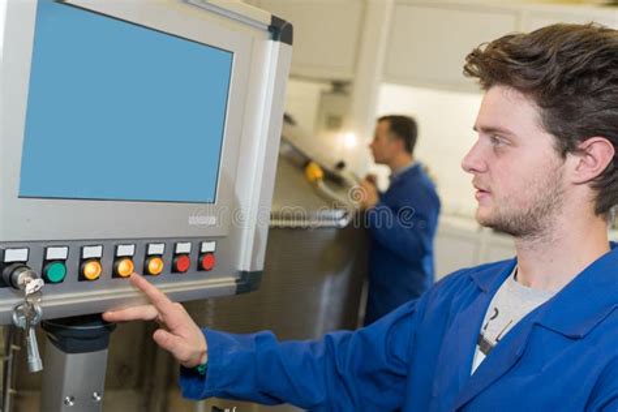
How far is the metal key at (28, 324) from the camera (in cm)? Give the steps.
Edge pixels: (28, 301), (30, 372)
Physical size ≈ 6.6 cm
Apparent size = √((30 − 28)² + (372 − 301)²) = 71 px
Focal length ≈ 650 px
Distance from the camera = focal length × physical size ÷ apparent size = 650 × 6.6 ÷ 71 = 60.4 cm
